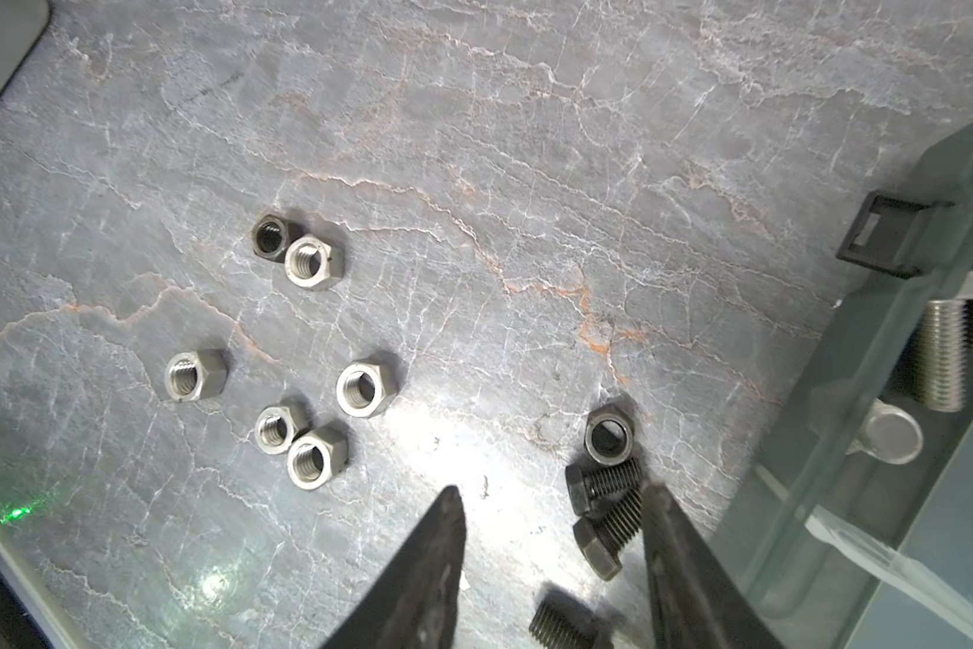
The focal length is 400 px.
Question: how far left-right is the silver nut at column 198, row 368 relative to the hand
I need it in m.
Answer: 0.178 m left

Question: How far ahead of your fingertips is the silver nut at column 198, row 368, counting only the way the gripper faces, in m?
Answer: 0.099 m

